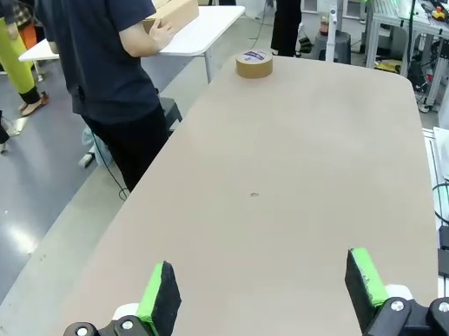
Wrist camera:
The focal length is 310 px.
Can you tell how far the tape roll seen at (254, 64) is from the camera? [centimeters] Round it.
approximately 86cm
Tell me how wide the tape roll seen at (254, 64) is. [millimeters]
approximately 107mm
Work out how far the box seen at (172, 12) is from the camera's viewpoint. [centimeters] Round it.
approximately 120cm
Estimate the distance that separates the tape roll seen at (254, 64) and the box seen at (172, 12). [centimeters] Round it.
approximately 60cm
